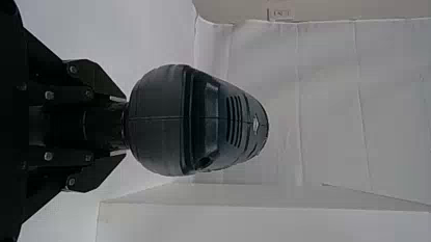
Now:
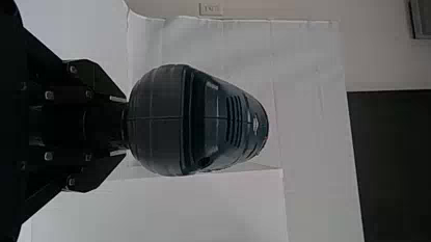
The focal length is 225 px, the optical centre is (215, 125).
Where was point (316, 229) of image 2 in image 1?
out of view
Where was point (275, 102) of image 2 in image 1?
[363, 116]
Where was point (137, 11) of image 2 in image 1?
[205, 18]
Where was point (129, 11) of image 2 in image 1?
[197, 17]
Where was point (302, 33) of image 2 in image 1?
[398, 34]
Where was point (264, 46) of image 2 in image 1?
[348, 50]
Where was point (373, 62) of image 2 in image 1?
out of view
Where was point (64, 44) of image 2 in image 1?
[143, 34]
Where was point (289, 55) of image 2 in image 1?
[380, 60]
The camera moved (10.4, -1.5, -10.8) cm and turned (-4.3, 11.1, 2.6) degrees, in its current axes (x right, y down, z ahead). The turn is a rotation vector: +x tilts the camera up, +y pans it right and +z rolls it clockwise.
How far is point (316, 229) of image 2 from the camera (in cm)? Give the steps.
Match in image 1: out of view, so can't triangulate
Depth by eye: about 95.8 cm
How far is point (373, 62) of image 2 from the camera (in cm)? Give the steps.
Match in image 1: out of view, so can't triangulate
Depth by eye: about 114.3 cm
